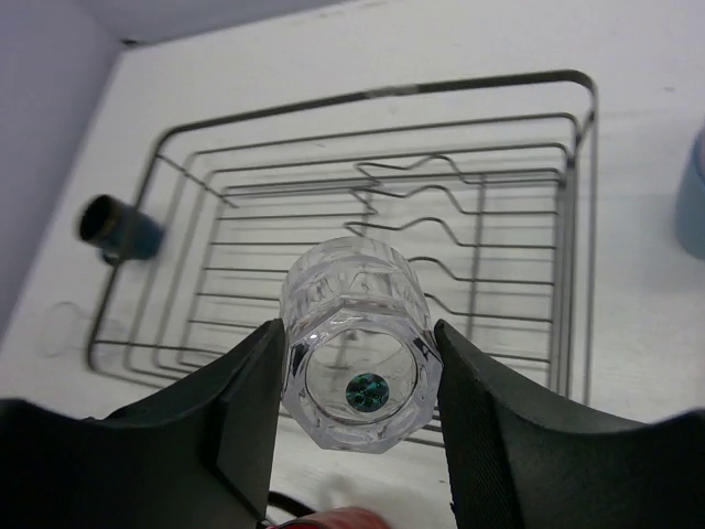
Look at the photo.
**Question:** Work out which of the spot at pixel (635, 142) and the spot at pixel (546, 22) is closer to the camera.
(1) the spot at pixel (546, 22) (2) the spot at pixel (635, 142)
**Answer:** 2

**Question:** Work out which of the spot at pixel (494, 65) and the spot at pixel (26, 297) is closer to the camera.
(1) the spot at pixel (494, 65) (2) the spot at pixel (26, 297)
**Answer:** 1

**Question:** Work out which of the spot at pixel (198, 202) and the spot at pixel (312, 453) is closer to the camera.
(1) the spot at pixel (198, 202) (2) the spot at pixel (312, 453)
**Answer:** 2

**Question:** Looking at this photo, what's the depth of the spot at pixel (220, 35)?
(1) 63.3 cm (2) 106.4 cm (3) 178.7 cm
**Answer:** 1

